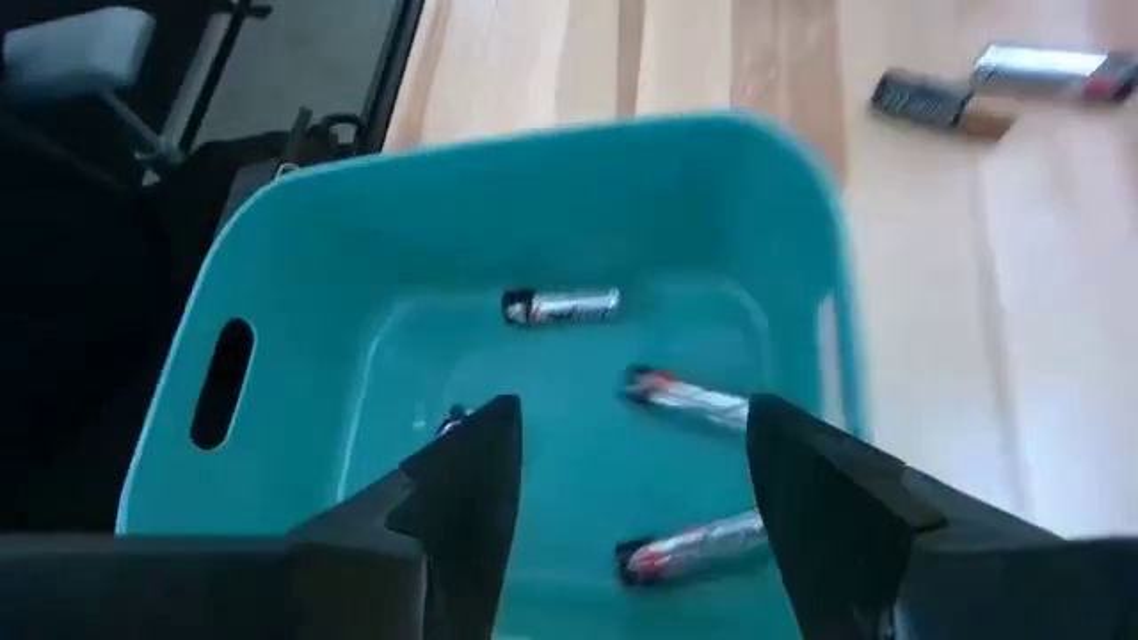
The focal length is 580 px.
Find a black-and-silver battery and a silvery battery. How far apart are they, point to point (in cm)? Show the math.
Black-and-silver battery: at (1089, 77), depth ≈ 20.1 cm
Silvery battery: at (653, 388), depth ≈ 21.1 cm
Gap across the image ≈ 18.8 cm
Depth gap = 21.1 - 20.1 = 1.0 cm
Total distance = √(gap across the image² + depth gap²) = √(18.8² + 1.0²) = 18.8 cm
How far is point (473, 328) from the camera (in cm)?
24.9
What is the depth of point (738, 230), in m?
0.188
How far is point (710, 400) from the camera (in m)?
0.202
